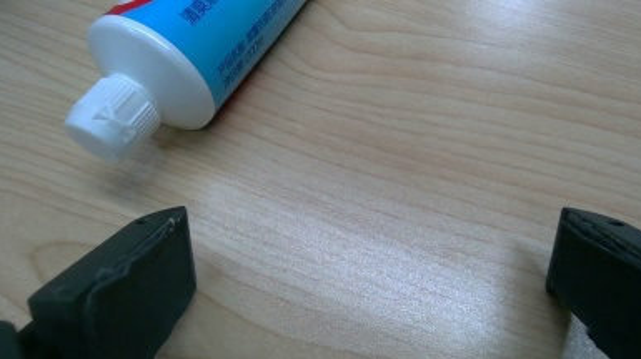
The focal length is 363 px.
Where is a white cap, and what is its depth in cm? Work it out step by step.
Pixel: (113, 117)
Endpoints: (85, 147), (144, 88)
Size in the image = sqrt((144 - 85)^2 + (147 - 88)^2) = 83 px
Real size ≈ 2.1 cm
Depth = focal length * real size / size in the image = 363 * 2.1 / 83 = 9.2 cm
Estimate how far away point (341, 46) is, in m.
0.139
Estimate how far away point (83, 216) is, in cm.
10.8
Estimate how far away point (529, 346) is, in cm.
9.2
